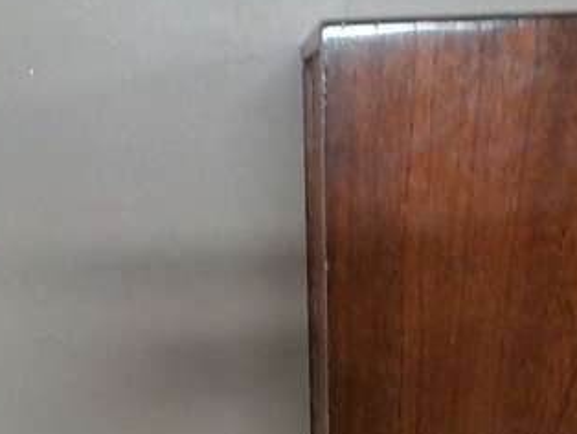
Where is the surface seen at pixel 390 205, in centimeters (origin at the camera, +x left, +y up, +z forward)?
(-4.7, 0.5, 33.9)

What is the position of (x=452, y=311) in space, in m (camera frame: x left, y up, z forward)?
(-0.079, -0.046, 0.350)

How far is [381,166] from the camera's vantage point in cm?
33.6

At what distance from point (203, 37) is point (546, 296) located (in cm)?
30.9

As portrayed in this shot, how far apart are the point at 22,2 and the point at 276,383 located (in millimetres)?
351

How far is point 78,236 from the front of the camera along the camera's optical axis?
549mm

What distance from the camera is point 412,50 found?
0.33 metres

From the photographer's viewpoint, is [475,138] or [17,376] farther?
[17,376]

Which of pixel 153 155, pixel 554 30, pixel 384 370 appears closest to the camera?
pixel 554 30

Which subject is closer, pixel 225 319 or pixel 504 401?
pixel 504 401

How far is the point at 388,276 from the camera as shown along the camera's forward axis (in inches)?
13.59

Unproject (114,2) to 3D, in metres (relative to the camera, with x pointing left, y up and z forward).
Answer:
(0.127, 0.156, 0.520)

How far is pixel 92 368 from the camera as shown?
568mm

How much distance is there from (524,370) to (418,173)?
114mm

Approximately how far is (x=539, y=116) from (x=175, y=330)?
13.29 inches

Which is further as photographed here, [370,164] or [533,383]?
[533,383]

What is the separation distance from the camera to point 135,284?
0.56m

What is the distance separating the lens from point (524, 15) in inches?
12.94

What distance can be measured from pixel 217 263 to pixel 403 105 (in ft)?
0.87

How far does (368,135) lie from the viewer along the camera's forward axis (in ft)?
1.09

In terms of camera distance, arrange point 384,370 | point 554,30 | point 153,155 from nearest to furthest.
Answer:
point 554,30
point 384,370
point 153,155

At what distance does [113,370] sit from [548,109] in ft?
1.29

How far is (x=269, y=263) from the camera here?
1.833 feet
